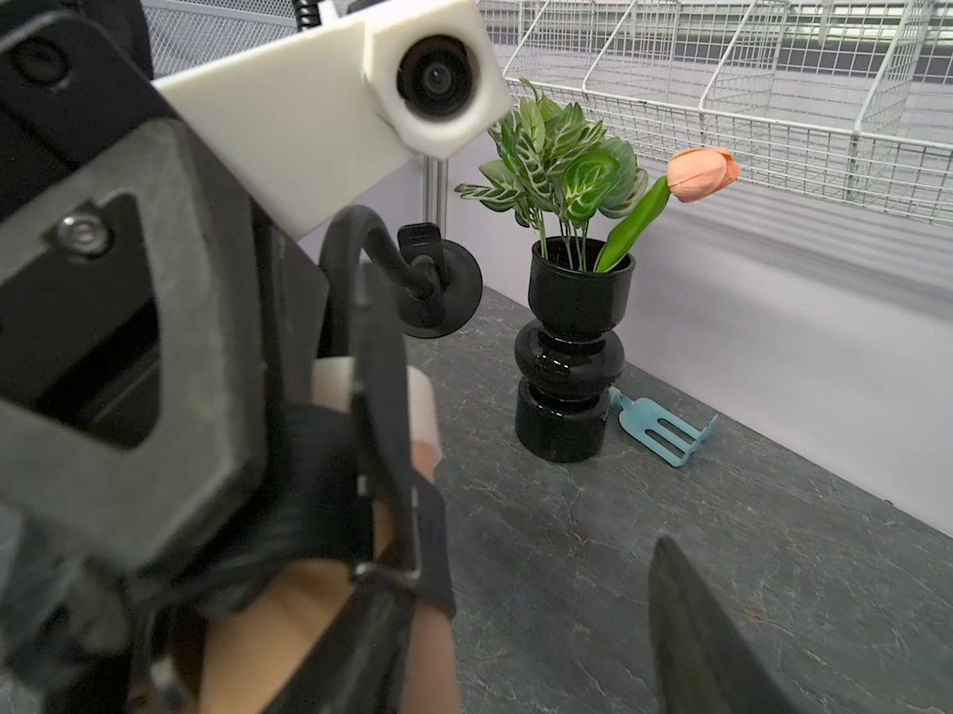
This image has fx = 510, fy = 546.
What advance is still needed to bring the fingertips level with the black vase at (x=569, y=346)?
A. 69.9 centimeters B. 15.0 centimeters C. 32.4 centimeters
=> C.
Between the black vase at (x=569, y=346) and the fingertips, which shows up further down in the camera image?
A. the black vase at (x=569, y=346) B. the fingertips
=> B.
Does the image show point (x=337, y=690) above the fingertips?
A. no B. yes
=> A.
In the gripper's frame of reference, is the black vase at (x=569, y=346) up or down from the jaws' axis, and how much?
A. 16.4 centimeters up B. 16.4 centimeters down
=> B.
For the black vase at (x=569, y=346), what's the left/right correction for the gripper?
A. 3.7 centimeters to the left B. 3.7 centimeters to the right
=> B.
